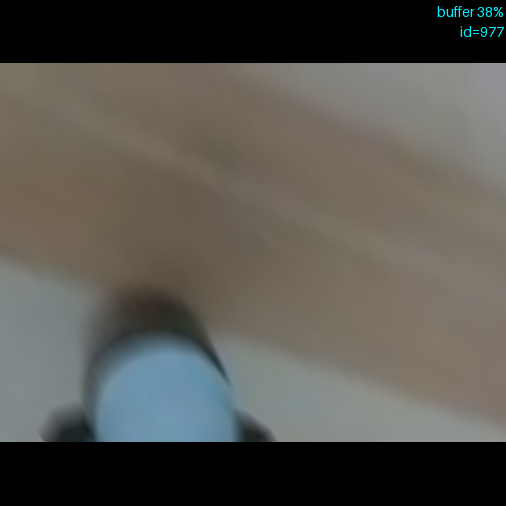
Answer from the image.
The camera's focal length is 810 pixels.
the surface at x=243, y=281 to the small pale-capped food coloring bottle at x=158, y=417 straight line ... 40 mm.
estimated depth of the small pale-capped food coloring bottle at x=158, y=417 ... 90 mm.
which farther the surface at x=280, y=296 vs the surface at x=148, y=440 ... The surface at x=280, y=296.
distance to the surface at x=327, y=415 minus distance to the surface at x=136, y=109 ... 23 mm.
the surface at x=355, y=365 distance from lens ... 136 mm.
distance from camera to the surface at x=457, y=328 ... 137 mm.
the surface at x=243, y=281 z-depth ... 127 mm.
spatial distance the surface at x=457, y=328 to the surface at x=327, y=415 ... 25 mm.
